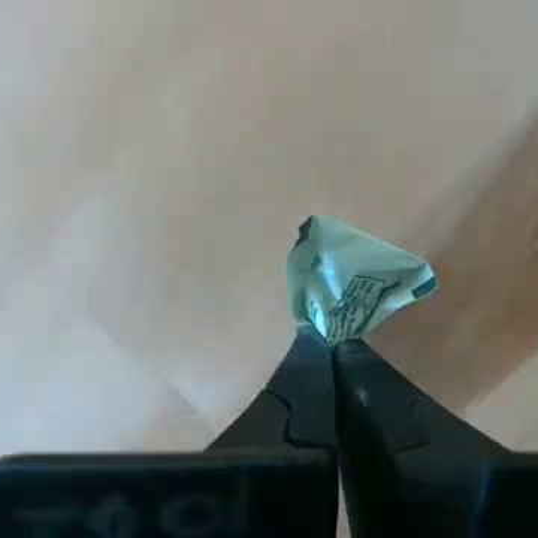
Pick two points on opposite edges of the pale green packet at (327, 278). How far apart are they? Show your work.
Real span ≈ 2.7 cm
Edge pixels: (286, 260), (395, 310)
Apparent span = sqrt((395 - 286)^2 + (310 - 260)^2) = 120 px
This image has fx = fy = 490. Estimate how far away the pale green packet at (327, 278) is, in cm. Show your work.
Depth = focal length * real span / apparent span = 490 * 2.7 / 120 = 11.0 cm
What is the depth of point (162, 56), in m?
0.106
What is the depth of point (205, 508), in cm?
3.6
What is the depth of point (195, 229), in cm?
11.6
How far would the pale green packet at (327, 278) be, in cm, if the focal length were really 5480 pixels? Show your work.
Depth = focal length * real span / apparent span = 5480 * 2.7 / 120 = 123.3 cm
